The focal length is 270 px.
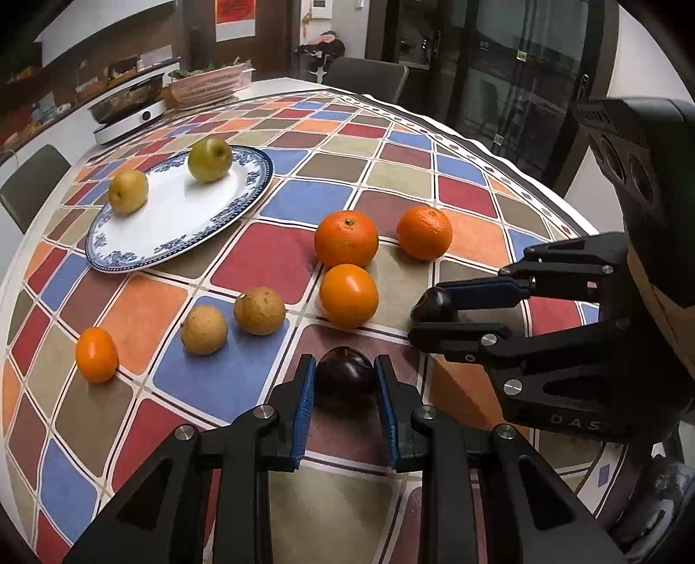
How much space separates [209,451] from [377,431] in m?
0.080

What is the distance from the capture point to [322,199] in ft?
0.750

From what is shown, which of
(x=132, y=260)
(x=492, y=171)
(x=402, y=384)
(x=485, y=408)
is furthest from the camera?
(x=492, y=171)

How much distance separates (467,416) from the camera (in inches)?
4.75

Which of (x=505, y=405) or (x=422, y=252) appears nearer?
(x=505, y=405)

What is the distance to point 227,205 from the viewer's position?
0.690 ft

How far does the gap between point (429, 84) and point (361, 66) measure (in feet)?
3.089

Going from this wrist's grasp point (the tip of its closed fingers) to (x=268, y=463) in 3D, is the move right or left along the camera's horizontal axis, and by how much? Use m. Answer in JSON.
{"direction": "left", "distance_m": 0.023}

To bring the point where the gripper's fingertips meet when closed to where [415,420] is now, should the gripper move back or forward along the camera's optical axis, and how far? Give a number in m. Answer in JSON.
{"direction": "back", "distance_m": 0.055}

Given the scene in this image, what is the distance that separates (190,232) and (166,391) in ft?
0.410

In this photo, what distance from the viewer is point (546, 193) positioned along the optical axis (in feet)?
1.011

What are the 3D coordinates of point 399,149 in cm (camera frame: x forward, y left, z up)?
(32.1, -7.5, 19.9)

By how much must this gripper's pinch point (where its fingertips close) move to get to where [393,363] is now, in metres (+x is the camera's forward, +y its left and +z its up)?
(0.008, -0.027, -0.002)

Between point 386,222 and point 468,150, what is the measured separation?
0.946 ft

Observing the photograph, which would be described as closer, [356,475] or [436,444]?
[436,444]

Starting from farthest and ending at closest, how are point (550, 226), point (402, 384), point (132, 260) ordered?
point (550, 226), point (132, 260), point (402, 384)

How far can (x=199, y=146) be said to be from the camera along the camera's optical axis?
212 millimetres

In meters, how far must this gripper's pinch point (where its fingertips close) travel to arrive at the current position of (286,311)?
0.049

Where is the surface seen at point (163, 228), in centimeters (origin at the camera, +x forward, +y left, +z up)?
(19.5, 16.3, 5.9)

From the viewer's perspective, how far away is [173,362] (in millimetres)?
129

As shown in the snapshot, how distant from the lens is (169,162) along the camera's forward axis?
0.265 metres

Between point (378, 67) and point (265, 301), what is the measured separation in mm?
831

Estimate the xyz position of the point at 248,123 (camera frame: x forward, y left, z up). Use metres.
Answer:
(0.384, 0.172, 0.307)

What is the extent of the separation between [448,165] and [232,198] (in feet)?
0.882

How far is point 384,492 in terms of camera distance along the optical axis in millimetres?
98

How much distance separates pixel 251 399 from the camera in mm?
122

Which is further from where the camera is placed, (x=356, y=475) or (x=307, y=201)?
(x=307, y=201)
